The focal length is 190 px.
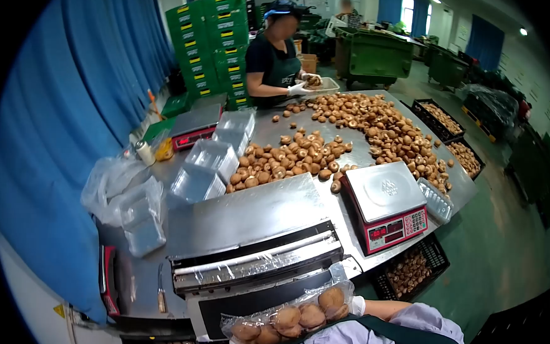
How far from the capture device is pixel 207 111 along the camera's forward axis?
1.031 meters

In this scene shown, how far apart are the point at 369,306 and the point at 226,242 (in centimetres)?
40.5

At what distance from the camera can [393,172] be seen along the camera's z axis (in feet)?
2.118

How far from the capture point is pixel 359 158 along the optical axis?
2.767 ft

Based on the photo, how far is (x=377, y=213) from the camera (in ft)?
1.858

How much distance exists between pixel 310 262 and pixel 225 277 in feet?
0.739

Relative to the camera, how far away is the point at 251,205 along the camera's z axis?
560 millimetres

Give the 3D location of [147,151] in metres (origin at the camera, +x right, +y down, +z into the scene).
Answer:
(-0.706, -0.119, 0.885)

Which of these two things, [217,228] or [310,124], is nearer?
[217,228]

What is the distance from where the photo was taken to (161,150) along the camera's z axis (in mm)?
926

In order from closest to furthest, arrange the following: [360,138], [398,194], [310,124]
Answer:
[398,194], [360,138], [310,124]

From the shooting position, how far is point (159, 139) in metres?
0.881

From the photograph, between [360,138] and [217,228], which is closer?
[217,228]

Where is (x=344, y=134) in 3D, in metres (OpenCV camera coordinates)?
(0.359, -0.200, 0.945)

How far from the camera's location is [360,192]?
2.031ft

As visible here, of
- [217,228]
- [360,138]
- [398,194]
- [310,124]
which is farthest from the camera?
[310,124]

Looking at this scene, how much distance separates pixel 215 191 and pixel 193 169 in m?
0.126

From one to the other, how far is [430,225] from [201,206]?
2.869 ft

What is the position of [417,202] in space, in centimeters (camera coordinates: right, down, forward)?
(52.5, 10.8, 55.6)

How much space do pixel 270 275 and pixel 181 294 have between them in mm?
283

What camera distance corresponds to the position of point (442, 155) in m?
0.797

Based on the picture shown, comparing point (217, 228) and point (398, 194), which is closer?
point (217, 228)

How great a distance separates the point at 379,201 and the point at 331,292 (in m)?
0.437
